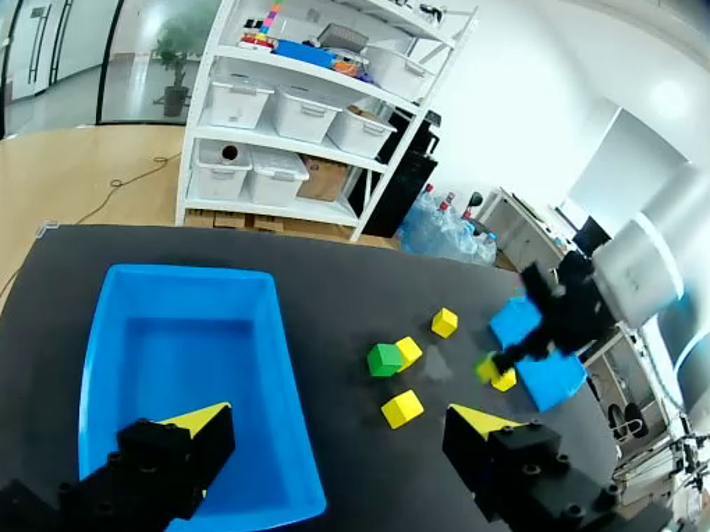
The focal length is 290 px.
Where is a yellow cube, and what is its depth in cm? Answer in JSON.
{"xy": [403, 407], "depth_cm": 30.2}
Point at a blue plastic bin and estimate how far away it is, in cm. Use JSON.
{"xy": [187, 340], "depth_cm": 28.0}
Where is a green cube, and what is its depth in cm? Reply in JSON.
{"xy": [384, 358], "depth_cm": 33.8}
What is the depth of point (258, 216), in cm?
163.9
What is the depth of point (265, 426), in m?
0.257
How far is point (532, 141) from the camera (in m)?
2.013
